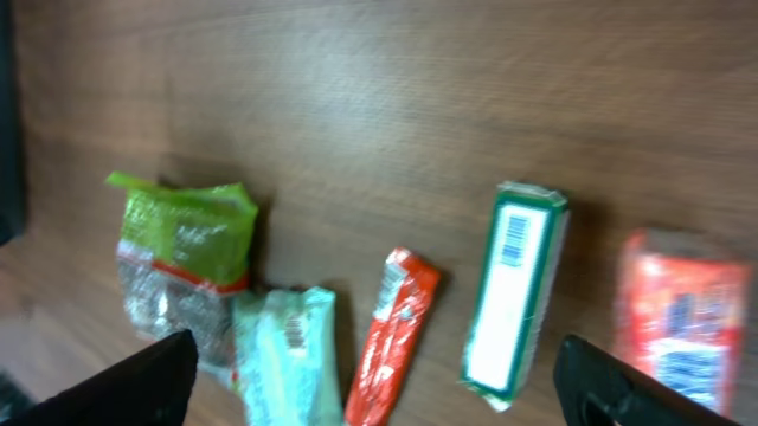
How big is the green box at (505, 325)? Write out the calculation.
Real span ~ 9.9 cm
Endpoints: (488, 401), (537, 186)
Apparent span = sqrt((537 - 488)**2 + (401 - 186)**2) = 221 px
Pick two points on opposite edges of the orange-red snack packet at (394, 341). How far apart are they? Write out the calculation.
Real span ~ 2.8 cm
Endpoints: (368, 334), (412, 346)
Apparent span = sqrt((412 - 368)**2 + (346 - 334)**2) = 46 px
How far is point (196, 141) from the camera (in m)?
0.298
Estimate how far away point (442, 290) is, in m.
0.212
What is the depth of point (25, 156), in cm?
46.4
